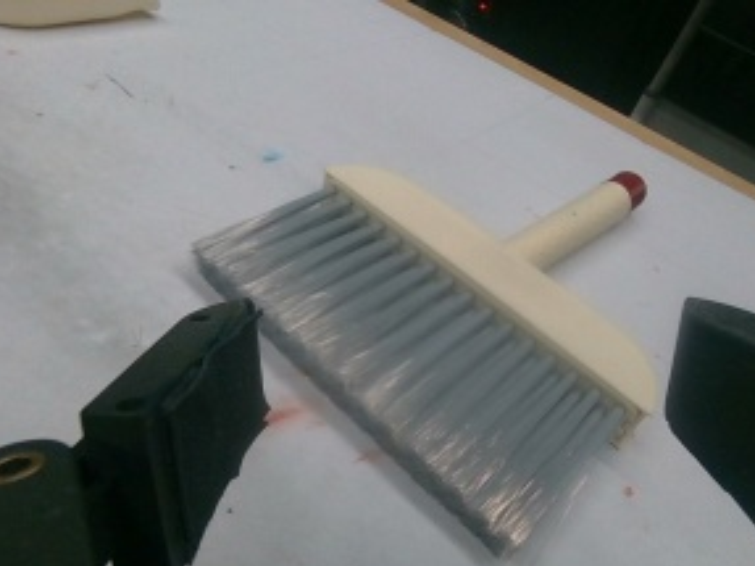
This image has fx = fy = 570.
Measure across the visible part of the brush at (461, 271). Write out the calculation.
Actual size ≈ 15.4 cm
Endpoints: (350, 165), (627, 431)
Apparent size = √((627 - 350)² + (431 - 165)²) = 384 px
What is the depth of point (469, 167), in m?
0.326
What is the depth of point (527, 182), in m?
0.334
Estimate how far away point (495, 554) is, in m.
0.162
